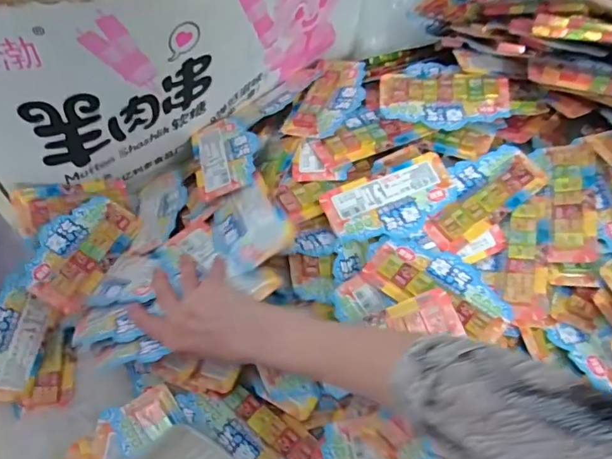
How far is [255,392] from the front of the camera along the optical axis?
1.512 ft

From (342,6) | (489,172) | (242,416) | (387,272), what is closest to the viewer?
(242,416)

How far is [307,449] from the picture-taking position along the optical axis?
0.44 m

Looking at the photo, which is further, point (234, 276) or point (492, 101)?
point (492, 101)

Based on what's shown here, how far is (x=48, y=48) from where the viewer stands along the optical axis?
0.42 metres

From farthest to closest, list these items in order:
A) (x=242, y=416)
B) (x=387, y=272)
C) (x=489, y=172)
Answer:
(x=489, y=172) → (x=387, y=272) → (x=242, y=416)

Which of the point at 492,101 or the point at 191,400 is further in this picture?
the point at 492,101

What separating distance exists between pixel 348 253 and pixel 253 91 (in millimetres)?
260

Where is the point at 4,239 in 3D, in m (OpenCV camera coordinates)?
(-0.352, 0.014, 0.544)

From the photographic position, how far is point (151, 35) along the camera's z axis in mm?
455

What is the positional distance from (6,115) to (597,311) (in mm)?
608

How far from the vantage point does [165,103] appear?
0.55 m

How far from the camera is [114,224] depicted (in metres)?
0.55

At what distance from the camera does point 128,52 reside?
45.4 centimetres

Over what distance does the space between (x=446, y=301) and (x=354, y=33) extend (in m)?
0.43

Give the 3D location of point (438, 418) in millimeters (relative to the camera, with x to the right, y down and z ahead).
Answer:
(81, 116, 283)

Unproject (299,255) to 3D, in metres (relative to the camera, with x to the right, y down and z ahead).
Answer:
(-0.009, 0.031, 0.520)

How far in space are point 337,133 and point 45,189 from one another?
1.097 ft

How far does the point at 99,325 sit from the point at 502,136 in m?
0.52

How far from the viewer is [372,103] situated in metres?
0.63

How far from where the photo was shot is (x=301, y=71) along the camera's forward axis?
67.3 cm

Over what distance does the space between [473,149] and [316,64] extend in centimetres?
23.6

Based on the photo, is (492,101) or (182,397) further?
(492,101)
